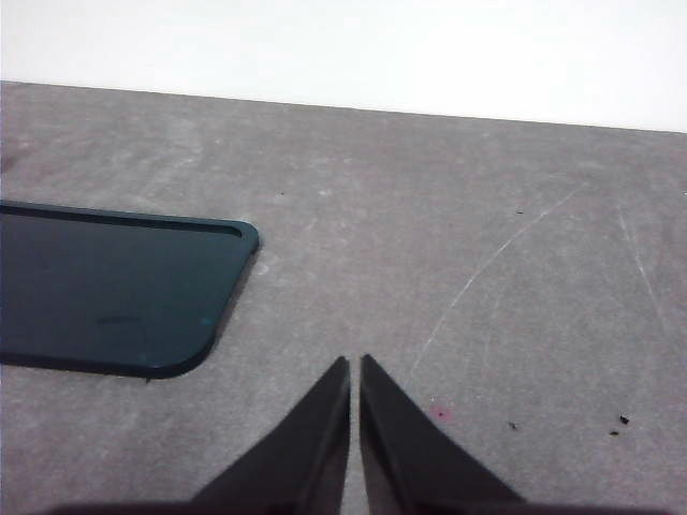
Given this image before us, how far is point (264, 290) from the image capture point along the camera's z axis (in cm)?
33.5

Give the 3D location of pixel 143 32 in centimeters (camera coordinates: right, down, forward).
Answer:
(-28.2, -30.2, 65.7)

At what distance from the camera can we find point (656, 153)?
613mm

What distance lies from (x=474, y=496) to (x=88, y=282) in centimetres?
32.3

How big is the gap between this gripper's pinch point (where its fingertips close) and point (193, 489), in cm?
13.7

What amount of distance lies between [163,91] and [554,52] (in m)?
0.54

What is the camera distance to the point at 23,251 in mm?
352

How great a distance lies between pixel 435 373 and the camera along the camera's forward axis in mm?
279

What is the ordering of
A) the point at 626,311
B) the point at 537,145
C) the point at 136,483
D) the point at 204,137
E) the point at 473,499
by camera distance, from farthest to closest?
the point at 537,145 → the point at 204,137 → the point at 626,311 → the point at 136,483 → the point at 473,499

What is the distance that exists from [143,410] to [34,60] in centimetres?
66.0

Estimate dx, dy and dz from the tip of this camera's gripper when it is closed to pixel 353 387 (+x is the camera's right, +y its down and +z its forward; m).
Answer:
(0.000, 0.043, 0.143)

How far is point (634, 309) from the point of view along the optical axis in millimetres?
341

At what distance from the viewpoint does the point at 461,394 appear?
0.877 ft

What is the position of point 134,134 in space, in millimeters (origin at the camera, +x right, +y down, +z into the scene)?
(-251, -141, 563)

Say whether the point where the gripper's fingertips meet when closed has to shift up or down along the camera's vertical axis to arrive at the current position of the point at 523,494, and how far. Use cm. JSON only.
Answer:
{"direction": "down", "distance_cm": 7.8}

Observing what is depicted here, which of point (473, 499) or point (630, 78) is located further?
point (630, 78)

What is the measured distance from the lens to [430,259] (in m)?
0.38

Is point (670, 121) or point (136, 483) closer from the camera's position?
point (136, 483)

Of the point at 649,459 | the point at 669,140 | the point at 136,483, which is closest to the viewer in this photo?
the point at 136,483

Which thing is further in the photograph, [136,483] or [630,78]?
[630,78]

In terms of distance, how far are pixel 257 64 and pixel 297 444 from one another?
26.34 inches

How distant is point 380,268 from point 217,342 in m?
0.13

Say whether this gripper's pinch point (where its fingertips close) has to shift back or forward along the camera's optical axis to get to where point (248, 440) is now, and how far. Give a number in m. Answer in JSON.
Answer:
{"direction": "forward", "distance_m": 0.113}

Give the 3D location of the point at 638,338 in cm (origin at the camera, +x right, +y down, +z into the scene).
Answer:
(18.6, 5.4, 31.6)

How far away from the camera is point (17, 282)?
0.32 metres

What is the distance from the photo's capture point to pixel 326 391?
0.332 ft

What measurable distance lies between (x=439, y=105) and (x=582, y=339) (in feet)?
1.50
